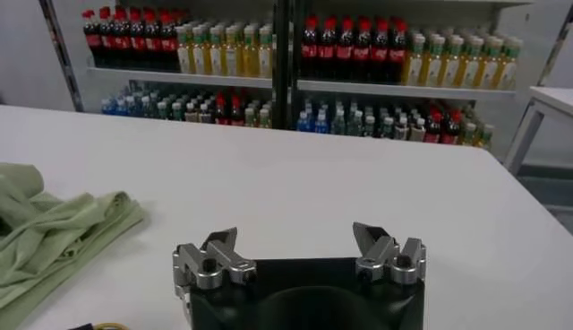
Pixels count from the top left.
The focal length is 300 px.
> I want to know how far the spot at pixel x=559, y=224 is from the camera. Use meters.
0.399 m
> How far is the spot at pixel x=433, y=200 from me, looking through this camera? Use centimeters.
43.9 cm
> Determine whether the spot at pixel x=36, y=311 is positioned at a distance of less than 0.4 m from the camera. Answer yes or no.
yes
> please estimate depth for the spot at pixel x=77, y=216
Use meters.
0.333 m
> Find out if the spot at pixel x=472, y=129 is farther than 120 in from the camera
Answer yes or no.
no
